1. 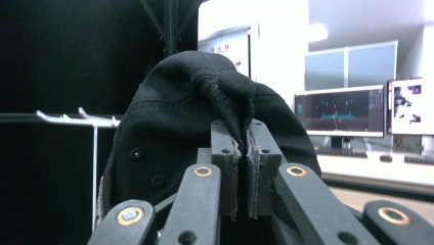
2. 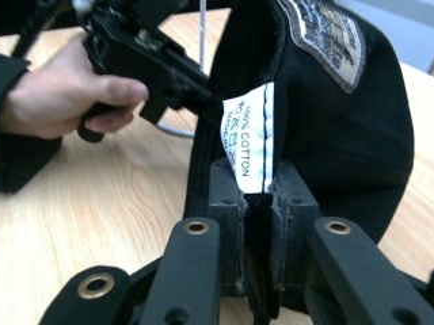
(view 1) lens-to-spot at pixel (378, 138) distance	4.8 ft.
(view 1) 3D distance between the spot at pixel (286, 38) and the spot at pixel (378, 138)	3.7 ft.
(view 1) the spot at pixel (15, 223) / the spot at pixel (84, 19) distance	3.8 ft.
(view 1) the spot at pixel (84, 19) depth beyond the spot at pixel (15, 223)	0.7 ft.
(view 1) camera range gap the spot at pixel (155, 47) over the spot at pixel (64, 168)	1.7 ft.
